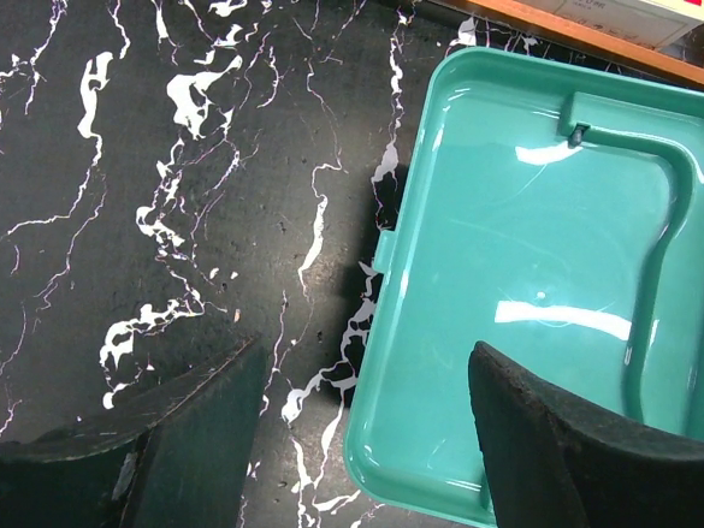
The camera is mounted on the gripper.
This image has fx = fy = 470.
Relative to the camera, the box at 648,23 sits at a depth of 29.6cm.
For the fingers to line up with the box at 648,23, the hand should shift 17.6cm to the right.
